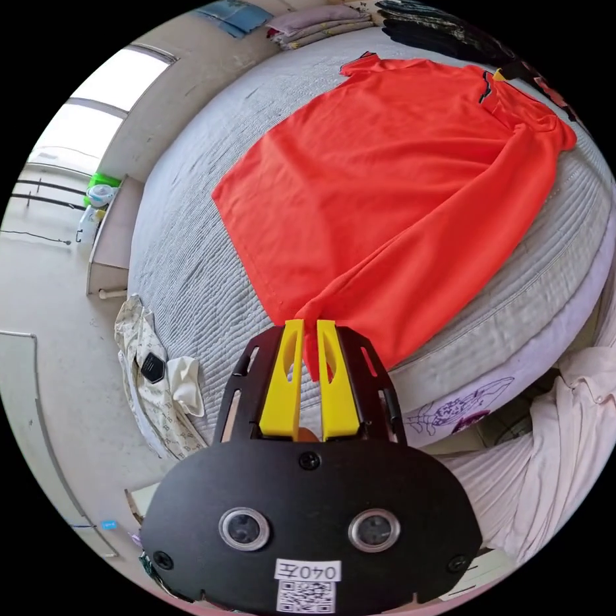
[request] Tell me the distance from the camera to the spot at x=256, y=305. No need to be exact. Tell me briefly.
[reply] 8 inches from the camera.
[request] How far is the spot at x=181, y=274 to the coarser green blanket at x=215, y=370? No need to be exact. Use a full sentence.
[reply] I can't find the coarser green blanket in this picture.
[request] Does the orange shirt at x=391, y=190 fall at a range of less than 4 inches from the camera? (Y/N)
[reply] N
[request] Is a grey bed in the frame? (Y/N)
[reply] Y
